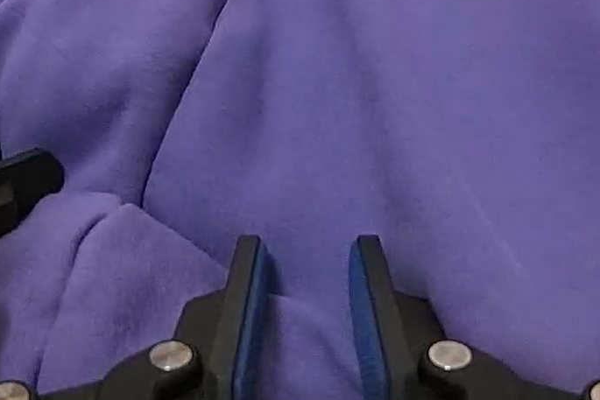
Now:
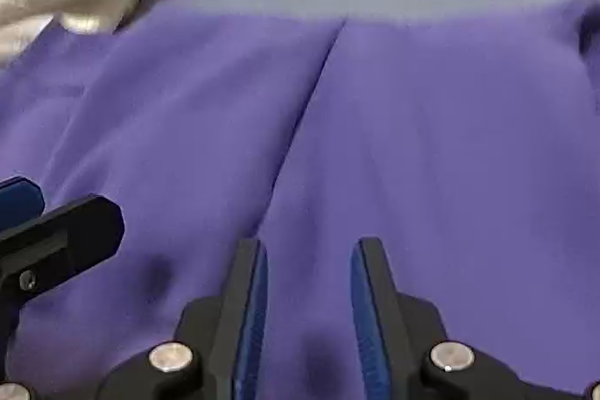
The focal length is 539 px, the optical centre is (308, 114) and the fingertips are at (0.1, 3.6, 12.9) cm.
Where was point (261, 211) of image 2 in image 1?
[197, 52]
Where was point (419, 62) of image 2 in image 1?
out of view
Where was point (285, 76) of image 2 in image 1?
out of view
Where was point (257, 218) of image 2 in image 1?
[193, 59]
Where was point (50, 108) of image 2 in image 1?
out of view
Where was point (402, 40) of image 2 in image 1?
out of view
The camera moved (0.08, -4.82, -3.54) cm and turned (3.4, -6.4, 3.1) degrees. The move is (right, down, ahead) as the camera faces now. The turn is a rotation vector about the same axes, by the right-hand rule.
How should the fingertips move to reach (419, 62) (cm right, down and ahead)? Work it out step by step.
In image 1: out of view, so can't triangulate
Depth by eye ≈ 22.0 cm
Right of the camera = (x − centre x) × depth ÷ focal length = (419 − 308) × 22.0 ÷ 539 = 4.5 cm
Down from the camera = (y − centre y) × depth ÷ focal length = (62 − 114) × 22.0 ÷ 539 = -2.1 cm
Offset = (right, down, depth) − fingertips = (4.5, -2.1, 22.0) − (0.1, 3.6, 12.9) = (4.4, -5.7, 9.1) cm
Between the fingers? no
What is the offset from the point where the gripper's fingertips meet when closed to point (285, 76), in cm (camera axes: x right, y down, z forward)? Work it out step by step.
In image 1: out of view, so can't triangulate
Depth by eye ≈ 23.7 cm
Right of the camera = (x − centre x) × depth ÷ focal length = (285 − 308) × 23.7 ÷ 539 = -1.0 cm
Down from the camera = (y − centre y) × depth ÷ focal length = (76 − 114) × 23.7 ÷ 539 = -1.7 cm
Offset = (right, down, depth) − fingertips = (-1.0, -1.7, 23.7) − (0.1, 3.6, 12.9) = (-1.1, -5.3, 10.8) cm
Between the fingers? no
